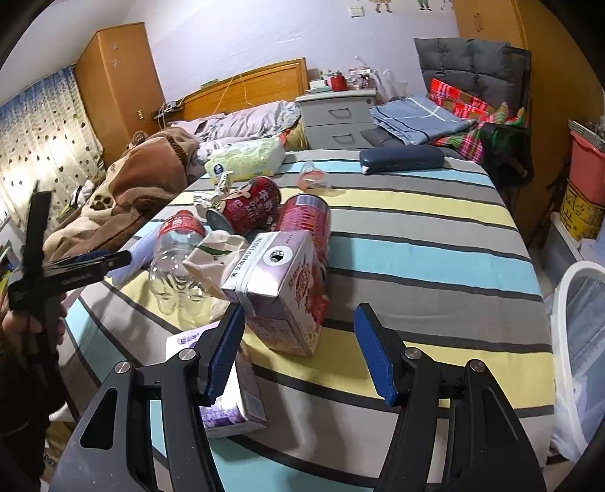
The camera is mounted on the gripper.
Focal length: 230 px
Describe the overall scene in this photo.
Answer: A bedroom is seen from behind a black gripper, with a striped surface in front holding a pile of drink containers and packaging. A bed with a wooden headboard, a grey drawer unit and a chair piled with fabrics stand behind it. A second black gripper-like device is held by a hand on the left.
farther from camera: the point at (x=225, y=354) than the pink milk carton @ (x=283, y=291)?
Answer: No
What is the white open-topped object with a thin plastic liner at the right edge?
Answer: A trash bin
camera to the point at (x=216, y=341) distance pls
Answer: It's roughly 8 cm from the lens.
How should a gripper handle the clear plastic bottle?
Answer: Grasp it gently around the body so that the thin plastic doesn't get crushed.
